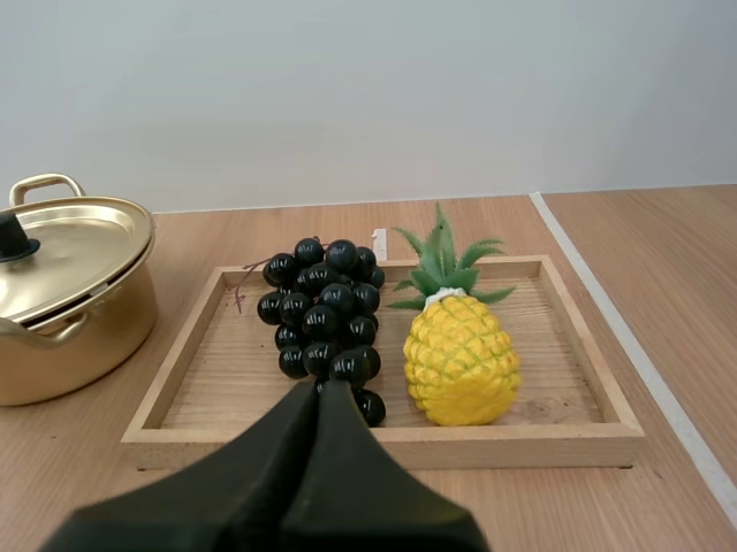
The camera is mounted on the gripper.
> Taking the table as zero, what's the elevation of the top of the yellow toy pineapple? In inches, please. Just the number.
2.7
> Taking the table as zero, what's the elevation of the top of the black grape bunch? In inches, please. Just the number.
2.5
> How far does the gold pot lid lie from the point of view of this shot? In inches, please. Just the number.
11.4
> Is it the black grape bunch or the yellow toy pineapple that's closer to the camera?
yellow toy pineapple
